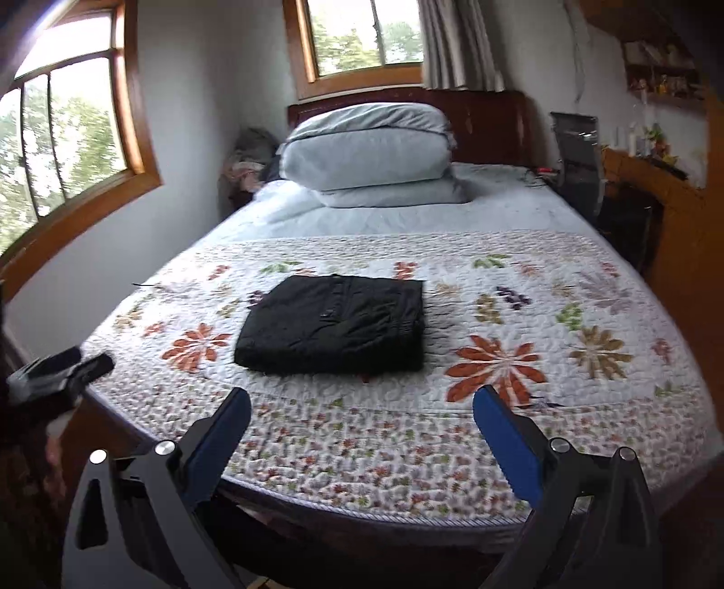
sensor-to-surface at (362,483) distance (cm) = 31.5
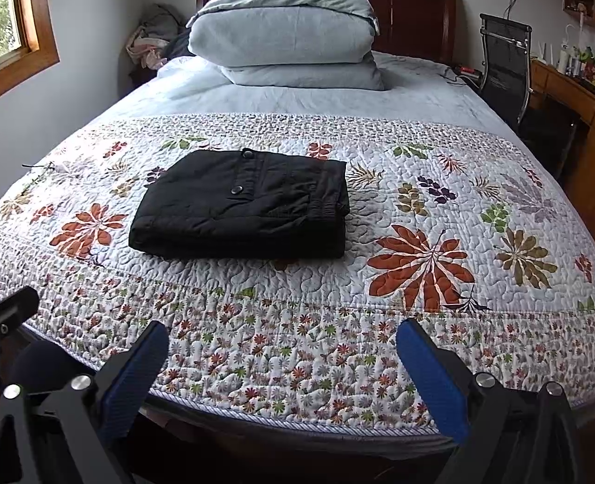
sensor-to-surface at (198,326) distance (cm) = 34.6
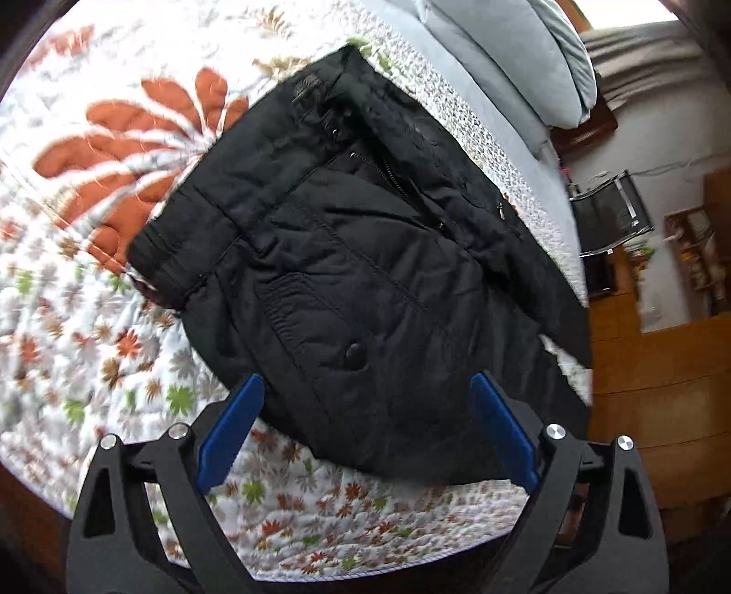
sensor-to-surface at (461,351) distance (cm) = 21.0
